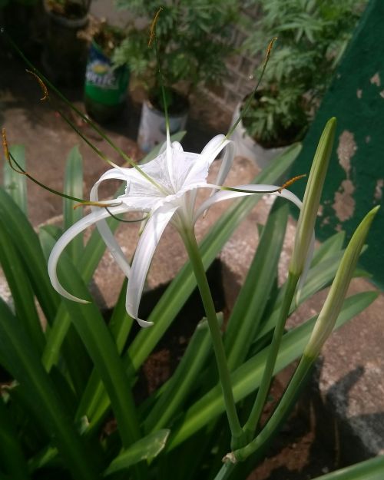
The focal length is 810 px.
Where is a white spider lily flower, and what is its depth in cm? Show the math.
Position in the image: (161, 206)
Edge pixels: (53, 283), (233, 153)
Span in pixels = sqrt((233 - 53)**2 + (283 - 153)**2) = 222 px
Actual span ~ 13.1 cm
Distance from the camera = focal length * actual span / span in pixels = 810 * 13.1 / 222 = 47.8 cm
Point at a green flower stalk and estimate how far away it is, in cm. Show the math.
Position in the image: (296, 265)
Edge pixels: (250, 438), (333, 117)
Span in pixels = sqrt((333 - 250)**2 + (438 - 117)**2) = 332 px
Actual span ~ 19.9 cm
Distance from the camera = focal length * actual span / span in pixels = 810 * 19.9 / 332 = 48.6 cm
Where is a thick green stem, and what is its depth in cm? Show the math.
Position in the image: (215, 336)
Edge pixels: (189, 230), (240, 445)
Span in pixels = sqrt((240 - 189)**2 + (445 - 230)**2) = 221 px
Actual span ~ 13.7 cm
Distance from the camera = focal length * actual span / span in pixels = 810 * 13.7 / 221 = 50.2 cm
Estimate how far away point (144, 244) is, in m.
0.456
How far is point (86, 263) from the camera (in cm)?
74.5
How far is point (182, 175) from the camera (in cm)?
49.0
